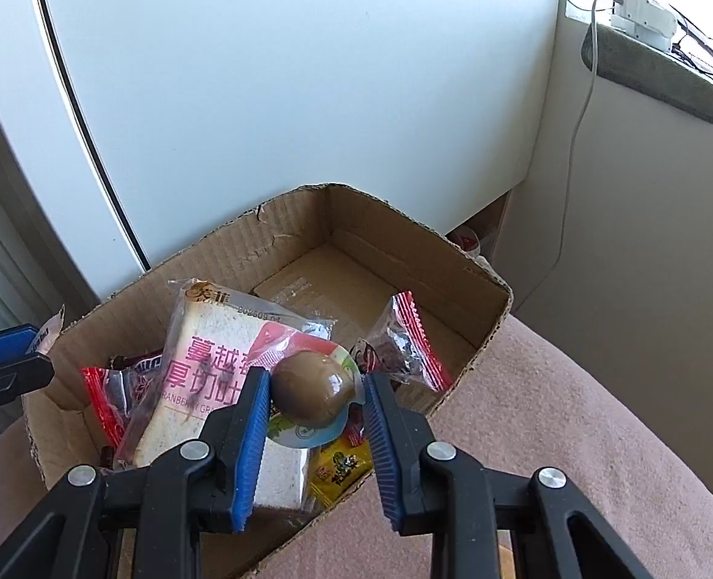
(1) If I'm looking through this camera, how far away is the spot at pixel (471, 88)?
[A] 37cm
[B] 19cm
Solution: A
(2) is the bread pack located at (200, 387) nearer to camera compared to the packed brown egg located at (316, 396)
[A] Yes
[B] No
Solution: B
(3) How far apart are the packed brown egg located at (316, 396) and the spot at pixel (485, 234) in real space, point to point?
[A] 105cm
[B] 45cm
[C] 69cm
Solution: C
